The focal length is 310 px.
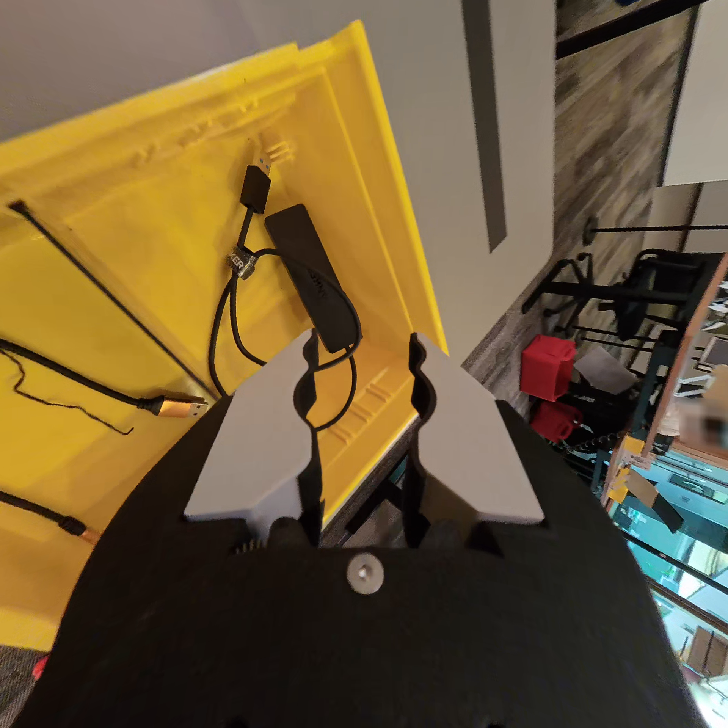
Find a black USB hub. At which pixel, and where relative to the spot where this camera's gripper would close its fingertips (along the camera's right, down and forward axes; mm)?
[311,275], offset (-39, -51, 74)

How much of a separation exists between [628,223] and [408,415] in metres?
4.362

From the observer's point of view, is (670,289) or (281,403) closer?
(281,403)

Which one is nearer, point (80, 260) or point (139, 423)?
point (80, 260)

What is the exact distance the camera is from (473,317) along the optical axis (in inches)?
17.57

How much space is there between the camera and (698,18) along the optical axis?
2.525 metres

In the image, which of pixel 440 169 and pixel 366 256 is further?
pixel 440 169

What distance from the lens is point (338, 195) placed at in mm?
194

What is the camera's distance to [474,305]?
1.442 feet

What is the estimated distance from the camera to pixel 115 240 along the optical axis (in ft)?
0.560

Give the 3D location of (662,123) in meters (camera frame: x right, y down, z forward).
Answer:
(2.910, -2.345, 2.977)

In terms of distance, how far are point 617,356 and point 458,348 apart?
5819mm

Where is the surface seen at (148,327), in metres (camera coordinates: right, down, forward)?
(-0.136, -0.023, 0.193)

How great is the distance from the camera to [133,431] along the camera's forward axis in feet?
0.666

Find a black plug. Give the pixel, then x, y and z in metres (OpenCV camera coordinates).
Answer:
[256,189], at (-0.070, -0.114, 0.199)

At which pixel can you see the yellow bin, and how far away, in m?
(374, 157), 0.161 m

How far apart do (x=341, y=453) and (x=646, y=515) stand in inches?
245.42

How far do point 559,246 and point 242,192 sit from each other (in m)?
2.683

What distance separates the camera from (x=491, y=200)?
39.3 centimetres

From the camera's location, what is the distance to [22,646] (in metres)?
0.152

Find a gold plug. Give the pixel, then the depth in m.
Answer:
[177,405], 0.209 m
